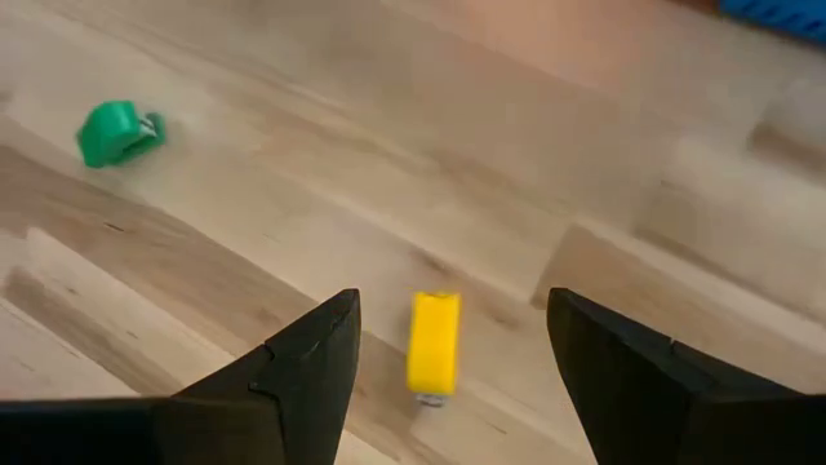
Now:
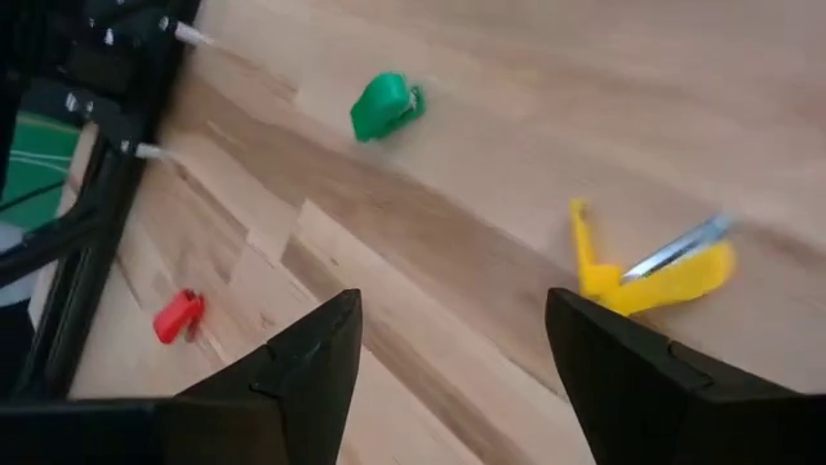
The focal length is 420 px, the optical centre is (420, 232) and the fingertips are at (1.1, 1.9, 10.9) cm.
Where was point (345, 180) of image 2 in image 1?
[76, 204]
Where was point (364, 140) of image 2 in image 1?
[95, 165]
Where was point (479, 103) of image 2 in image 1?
[215, 138]
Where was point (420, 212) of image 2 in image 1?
[163, 239]
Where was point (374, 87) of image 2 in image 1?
[101, 114]
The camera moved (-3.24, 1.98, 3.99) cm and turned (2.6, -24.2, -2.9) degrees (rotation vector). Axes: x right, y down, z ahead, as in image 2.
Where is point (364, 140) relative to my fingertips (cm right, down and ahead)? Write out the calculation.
Match in image 1: (95, 165)
Lens distortion: small
Without the rotation = (95, 165) rotated by (-2.6, 24.2, 2.9) degrees = (322, 186)
Parallax in y = 186 - 140 = 46 px
Pixels from centre = 186 - 232 = -46 px
Depth = (focal length · move down - pixels from centre · move ahead) / parallax = (420 · 1.98 - (-46) · 3.99) / 46 = (831.6 - (-183.54)) / 46 = 1015.14 / 46 = 22.1 cm
Right of the camera = (x - centre x) · depth / focal length = (364 - 420) · 22.1 / 420 = -2.9 cm
Down from the camera = (y - centre y) · depth / focal length = (140 - 232) · 22.1 / 420 = -4.8 cm
From the fingertips = (right, down, depth) - fingertips = (-2.9, -4.8, 22.1) - (1.1, 1.9, 10.9) = (-4.0, -6.7, 11.2) cm
Between the fingers? no
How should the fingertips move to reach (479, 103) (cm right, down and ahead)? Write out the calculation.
Match in image 1: (215, 138)
Lens distortion: small
Without the rotation = (215, 138) rotated by (-2.6, 24.2, 2.9) degrees = (411, 161)
Parallax in x = 411 - 479 = -68 px
Pixels from centre = 411 - 420 = -9 px
Depth = (focal length · move right - pixels from centre · move ahead) / parallax = (420 · (-3.24) - (-9) · 3.99) / (-68) = (-1360.8 - (-35.91)) / (-68) = -1324.89 / (-68) = 19.5 cm
Right of the camera = (x - centre x) · depth / focal length = (479 - 420) · 19.5 / 420 = 2.7 cm
Down from the camera = (y - centre y) · depth / focal length = (103 - 232) · 19.5 / 420 = -6.0 cm
From the fingertips = (right, down, depth) - fingertips = (2.7, -6.0, 19.5) - (1.1, 1.9, 10.9) = (1.6, -7.9, 8.6) cm
Between the fingers? no
